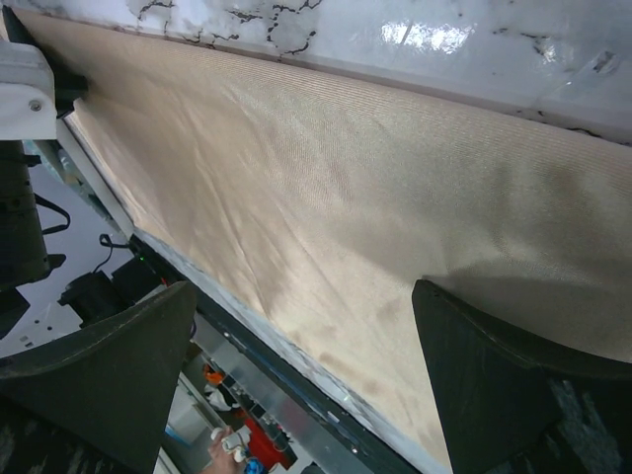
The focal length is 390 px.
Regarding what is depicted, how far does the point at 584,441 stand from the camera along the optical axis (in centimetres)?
5.8

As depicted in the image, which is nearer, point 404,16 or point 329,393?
point 404,16

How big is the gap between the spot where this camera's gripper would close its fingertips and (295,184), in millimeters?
48

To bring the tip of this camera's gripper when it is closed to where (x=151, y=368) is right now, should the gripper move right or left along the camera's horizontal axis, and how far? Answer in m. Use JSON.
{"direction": "left", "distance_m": 0.042}

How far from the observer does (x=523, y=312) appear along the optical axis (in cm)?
12.1

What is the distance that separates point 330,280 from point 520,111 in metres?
0.138

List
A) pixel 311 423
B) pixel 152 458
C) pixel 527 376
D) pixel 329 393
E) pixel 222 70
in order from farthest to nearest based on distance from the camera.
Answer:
pixel 311 423, pixel 329 393, pixel 222 70, pixel 152 458, pixel 527 376

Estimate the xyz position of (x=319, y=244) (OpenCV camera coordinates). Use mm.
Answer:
(0, 3, 189)

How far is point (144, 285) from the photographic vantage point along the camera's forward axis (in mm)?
620

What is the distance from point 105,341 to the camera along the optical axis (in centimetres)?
8.9

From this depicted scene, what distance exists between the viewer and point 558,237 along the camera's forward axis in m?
0.096

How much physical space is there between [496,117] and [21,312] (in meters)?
0.366

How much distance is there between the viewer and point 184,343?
5.43 inches

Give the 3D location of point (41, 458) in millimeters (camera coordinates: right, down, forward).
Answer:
(-50, 40, 69)

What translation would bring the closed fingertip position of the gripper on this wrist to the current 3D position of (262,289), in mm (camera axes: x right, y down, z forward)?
(-39, 21, 158)

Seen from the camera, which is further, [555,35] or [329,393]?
[329,393]

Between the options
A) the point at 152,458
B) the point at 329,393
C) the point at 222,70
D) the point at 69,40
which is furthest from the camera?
the point at 329,393

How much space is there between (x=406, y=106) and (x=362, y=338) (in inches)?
6.04

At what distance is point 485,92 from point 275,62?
0.234 feet

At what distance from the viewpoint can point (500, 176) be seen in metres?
0.097

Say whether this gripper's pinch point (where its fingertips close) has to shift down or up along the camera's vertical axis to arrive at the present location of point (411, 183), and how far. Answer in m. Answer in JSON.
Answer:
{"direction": "up", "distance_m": 0.037}

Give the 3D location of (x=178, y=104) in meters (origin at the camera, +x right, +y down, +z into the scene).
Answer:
(-0.073, -0.070, 0.200)

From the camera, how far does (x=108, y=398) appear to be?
8.9 cm

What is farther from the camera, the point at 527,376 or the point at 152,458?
the point at 152,458

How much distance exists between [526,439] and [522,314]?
59 millimetres

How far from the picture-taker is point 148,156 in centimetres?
29.8
